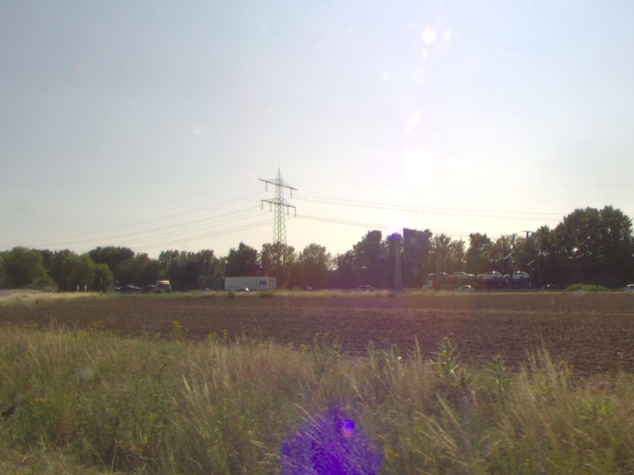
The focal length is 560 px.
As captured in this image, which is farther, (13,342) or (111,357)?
(13,342)

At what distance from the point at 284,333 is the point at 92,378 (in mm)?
7036

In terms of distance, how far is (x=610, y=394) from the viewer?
5.71m

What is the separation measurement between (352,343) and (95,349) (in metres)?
5.26

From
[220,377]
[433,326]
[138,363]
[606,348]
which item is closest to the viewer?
[220,377]

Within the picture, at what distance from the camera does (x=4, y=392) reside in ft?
28.4

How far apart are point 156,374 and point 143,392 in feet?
2.07

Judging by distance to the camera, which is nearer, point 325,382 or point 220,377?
point 325,382

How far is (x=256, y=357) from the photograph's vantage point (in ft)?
25.1

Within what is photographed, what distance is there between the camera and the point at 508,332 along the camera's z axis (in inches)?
538

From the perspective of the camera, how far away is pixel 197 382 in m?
7.21

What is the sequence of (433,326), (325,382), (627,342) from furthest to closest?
(433,326), (627,342), (325,382)

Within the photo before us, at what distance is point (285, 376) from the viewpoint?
22.4 feet

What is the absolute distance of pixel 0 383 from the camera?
925 centimetres

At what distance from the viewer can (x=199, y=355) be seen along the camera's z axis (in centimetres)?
847

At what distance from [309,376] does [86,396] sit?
8.93 ft

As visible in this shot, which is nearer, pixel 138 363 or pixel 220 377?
pixel 220 377

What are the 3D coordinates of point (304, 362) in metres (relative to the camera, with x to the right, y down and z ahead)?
(-0.16, 1.59, 7.29)

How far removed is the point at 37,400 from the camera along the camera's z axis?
6974 millimetres

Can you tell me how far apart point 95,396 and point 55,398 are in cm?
69

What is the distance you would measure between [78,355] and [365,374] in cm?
539

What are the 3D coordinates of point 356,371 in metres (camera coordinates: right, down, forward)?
(0.46, 1.46, 6.20)

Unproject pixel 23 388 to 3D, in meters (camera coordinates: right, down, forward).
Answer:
(-4.41, 2.21, 8.71)
